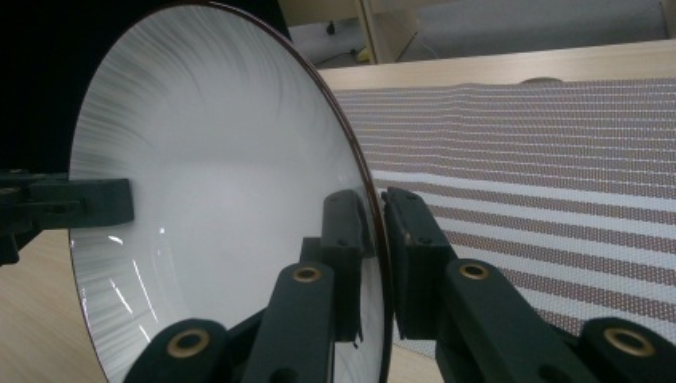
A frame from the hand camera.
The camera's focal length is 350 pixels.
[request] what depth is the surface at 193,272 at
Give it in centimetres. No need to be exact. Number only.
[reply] 17
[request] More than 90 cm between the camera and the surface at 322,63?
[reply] yes
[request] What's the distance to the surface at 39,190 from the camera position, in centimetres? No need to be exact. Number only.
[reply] 17
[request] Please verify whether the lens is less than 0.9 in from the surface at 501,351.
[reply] no
